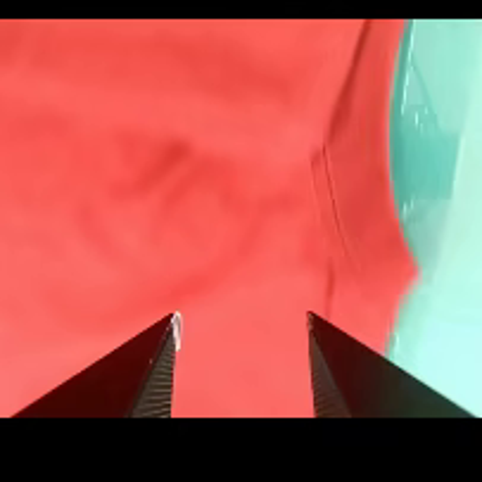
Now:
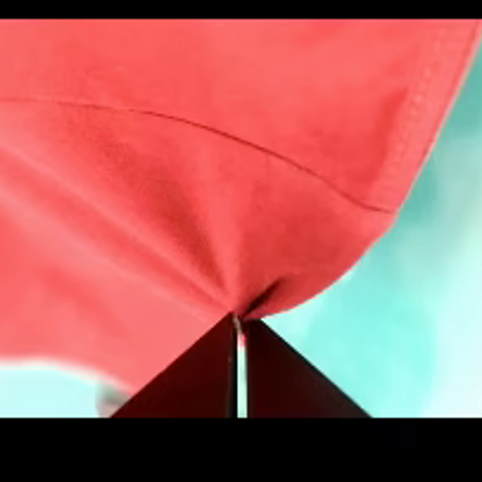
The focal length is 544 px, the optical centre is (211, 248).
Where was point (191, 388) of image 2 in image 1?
on the gripper
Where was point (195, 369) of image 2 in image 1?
on the gripper
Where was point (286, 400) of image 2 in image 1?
on the gripper
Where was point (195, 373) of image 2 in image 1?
on the gripper
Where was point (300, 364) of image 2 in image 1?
on the gripper
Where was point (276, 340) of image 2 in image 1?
on the gripper
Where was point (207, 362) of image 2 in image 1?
on the gripper
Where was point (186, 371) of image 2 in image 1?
on the gripper
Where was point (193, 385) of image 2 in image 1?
on the gripper
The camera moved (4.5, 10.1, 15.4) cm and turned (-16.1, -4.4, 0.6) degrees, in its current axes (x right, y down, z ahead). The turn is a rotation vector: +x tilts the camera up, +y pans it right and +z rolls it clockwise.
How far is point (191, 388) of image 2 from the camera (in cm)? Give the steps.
In image 1: it moves with the camera, so can't triangulate
Depth by eye: about 11.4 cm
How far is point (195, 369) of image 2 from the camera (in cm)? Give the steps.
In image 1: it moves with the camera, so can't triangulate
Depth by eye: about 12.4 cm
